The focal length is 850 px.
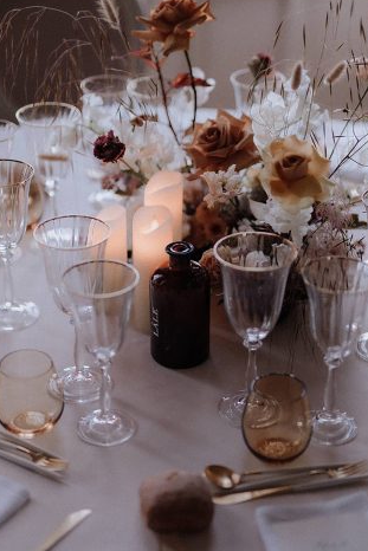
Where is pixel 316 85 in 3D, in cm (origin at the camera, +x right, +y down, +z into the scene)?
(20, -28, 126)

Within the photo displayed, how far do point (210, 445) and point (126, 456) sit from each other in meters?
0.10

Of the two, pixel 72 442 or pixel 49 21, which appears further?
pixel 49 21

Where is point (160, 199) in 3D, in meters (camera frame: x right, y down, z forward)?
(-0.04, -0.12, 1.30)

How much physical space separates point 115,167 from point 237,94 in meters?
0.31

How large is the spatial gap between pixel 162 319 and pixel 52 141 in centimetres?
47

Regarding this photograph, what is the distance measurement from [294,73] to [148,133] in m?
0.25

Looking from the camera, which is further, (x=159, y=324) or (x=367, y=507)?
(x=159, y=324)

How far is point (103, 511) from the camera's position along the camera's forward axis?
924 mm

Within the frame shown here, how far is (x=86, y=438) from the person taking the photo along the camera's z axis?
3.39 feet

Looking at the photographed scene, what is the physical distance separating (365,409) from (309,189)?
294mm

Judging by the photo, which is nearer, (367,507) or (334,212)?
(367,507)

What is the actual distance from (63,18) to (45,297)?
3.26ft

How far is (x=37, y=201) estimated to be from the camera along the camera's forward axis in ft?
5.14

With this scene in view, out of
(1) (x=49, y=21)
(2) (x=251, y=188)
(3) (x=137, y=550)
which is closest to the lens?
(3) (x=137, y=550)

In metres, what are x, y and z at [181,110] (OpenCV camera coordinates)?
(0.00, -0.32, 1.65)

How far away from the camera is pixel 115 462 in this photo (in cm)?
100

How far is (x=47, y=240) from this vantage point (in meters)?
1.14

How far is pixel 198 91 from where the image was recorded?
1608mm

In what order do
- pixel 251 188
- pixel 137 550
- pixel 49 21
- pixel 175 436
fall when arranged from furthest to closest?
1. pixel 49 21
2. pixel 251 188
3. pixel 175 436
4. pixel 137 550

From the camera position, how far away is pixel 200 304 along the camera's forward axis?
114cm

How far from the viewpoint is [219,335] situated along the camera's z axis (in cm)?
125

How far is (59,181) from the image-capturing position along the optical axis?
1620 millimetres
